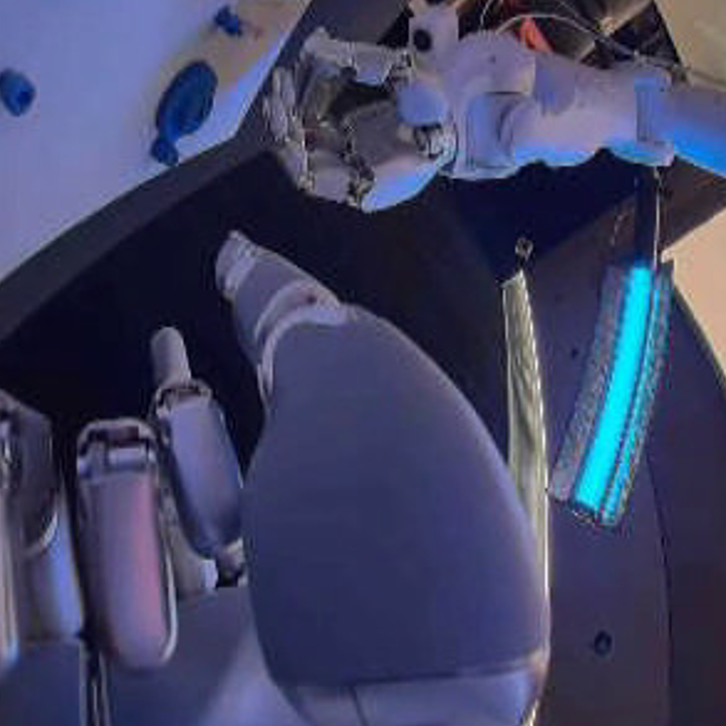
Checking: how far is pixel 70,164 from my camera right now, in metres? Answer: 0.145 m.
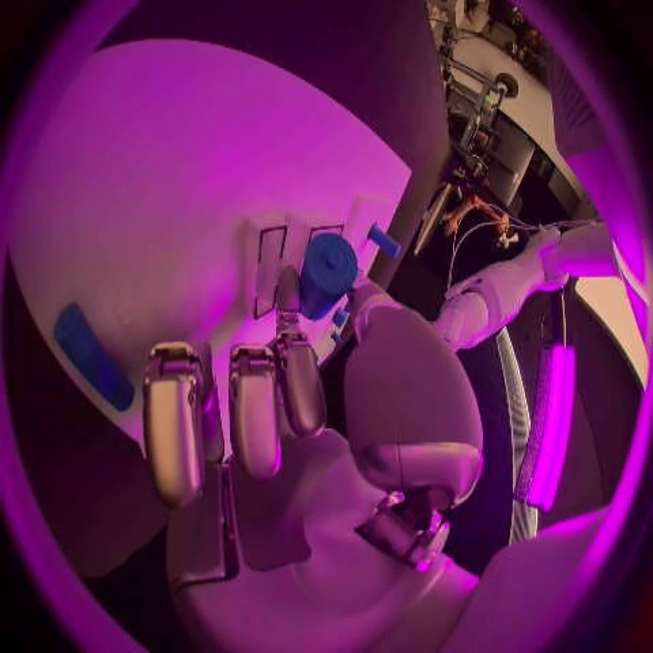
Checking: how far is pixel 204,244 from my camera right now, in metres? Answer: 0.077 m.
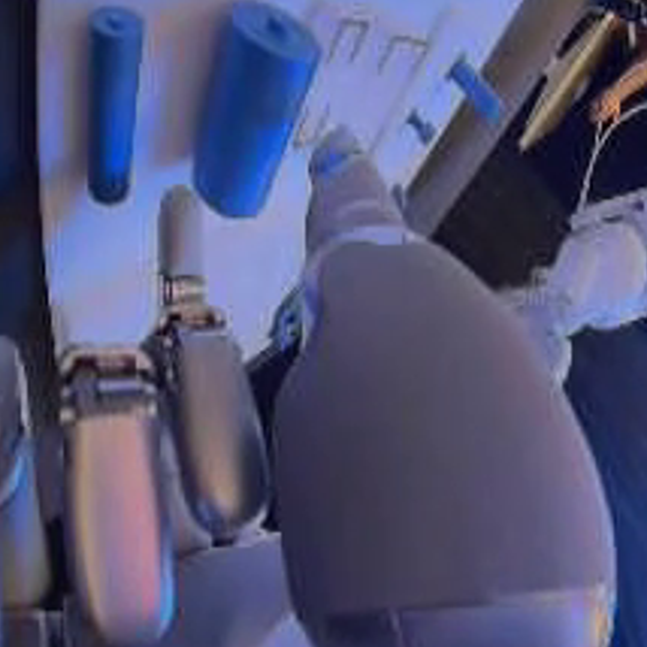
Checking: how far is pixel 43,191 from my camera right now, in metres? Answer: 0.108 m.
